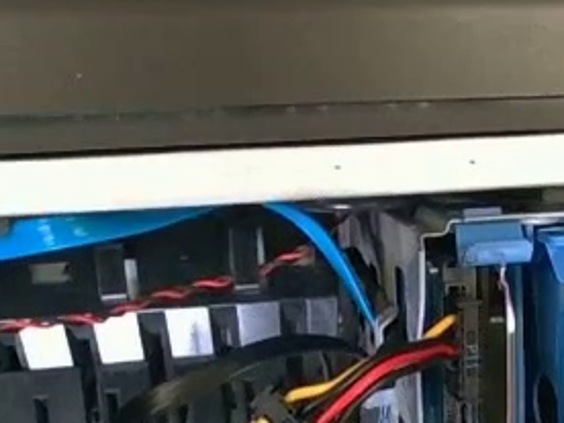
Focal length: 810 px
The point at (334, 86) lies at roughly 164 mm from the camera.
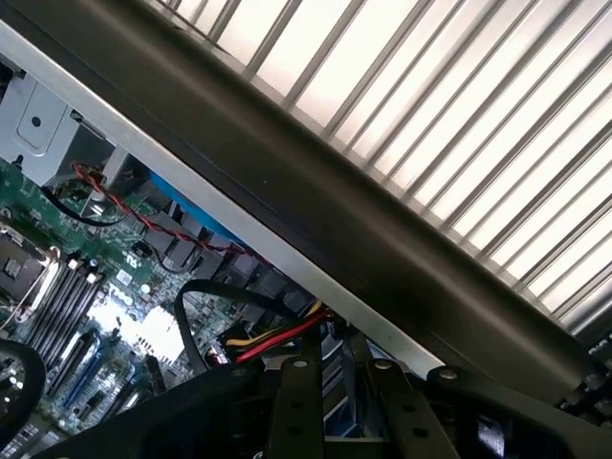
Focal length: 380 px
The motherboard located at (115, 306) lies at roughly 357 mm from the camera.
